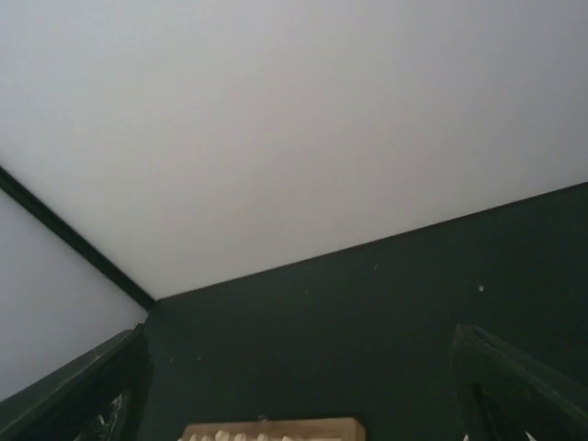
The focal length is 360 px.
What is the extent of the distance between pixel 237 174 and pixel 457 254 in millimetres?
397

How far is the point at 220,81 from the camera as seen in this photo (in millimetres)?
554

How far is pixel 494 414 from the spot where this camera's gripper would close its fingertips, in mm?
47

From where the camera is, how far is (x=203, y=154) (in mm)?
652

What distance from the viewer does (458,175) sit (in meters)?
0.576

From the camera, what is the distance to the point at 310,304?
25.27 inches

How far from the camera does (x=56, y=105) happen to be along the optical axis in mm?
648

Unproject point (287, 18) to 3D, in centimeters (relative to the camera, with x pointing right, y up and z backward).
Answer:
(-0.4, 27.0, -47.6)

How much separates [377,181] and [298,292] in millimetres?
254

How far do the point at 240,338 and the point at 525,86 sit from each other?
1.987 ft

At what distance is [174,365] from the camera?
727 mm

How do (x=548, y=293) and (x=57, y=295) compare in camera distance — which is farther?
(x=57, y=295)

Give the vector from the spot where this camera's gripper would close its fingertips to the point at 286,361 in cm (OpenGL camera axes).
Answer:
(-0.9, -19.1, -47.9)

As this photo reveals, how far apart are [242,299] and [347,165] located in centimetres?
36.4

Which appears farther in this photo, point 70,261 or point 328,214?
point 70,261

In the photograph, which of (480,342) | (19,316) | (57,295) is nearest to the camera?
(480,342)

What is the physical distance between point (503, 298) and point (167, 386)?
23.66 inches

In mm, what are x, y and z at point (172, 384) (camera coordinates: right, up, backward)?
(-227, -313, -686)

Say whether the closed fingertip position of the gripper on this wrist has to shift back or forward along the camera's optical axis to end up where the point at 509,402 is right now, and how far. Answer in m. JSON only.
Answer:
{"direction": "back", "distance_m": 0.025}

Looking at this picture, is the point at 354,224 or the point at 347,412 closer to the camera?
the point at 347,412

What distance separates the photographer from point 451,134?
21.05 inches

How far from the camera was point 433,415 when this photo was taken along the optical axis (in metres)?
0.400

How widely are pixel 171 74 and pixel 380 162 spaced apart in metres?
0.362

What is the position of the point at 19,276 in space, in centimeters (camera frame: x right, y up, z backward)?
(-59.9, -12.1, -78.7)

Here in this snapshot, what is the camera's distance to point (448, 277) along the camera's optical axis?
20.66 inches

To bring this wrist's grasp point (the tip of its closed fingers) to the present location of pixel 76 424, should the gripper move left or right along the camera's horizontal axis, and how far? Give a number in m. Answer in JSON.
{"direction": "left", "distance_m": 0.041}

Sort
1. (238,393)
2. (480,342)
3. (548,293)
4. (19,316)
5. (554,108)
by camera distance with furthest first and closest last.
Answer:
(19,316), (238,393), (554,108), (548,293), (480,342)
